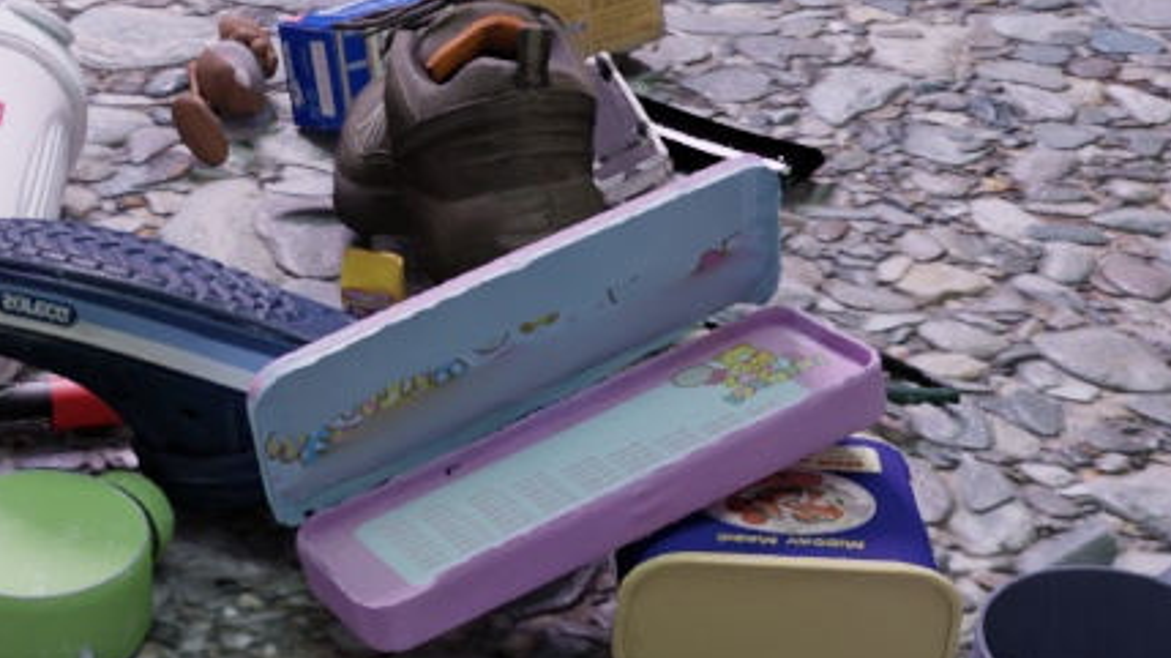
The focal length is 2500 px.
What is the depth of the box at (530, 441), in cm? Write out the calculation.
Endpoints: (316, 598), (855, 336)
Real size ≈ 20.7 cm
Size in the image = √((855 - 316)² + (598 - 336)²) = 599 px
Distance = focal length · real size / size in the image = 2500 · 20.7 / 599 = 86.4 cm
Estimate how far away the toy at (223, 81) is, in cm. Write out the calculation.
Endpoints: (267, 29), (185, 147)
Real size ≈ 7.1 cm
Size in the image = √((267 - 185)² + (147 - 29)²) = 144 px
Distance = focal length · real size / size in the image = 2500 · 7.1 / 144 = 123.3 cm
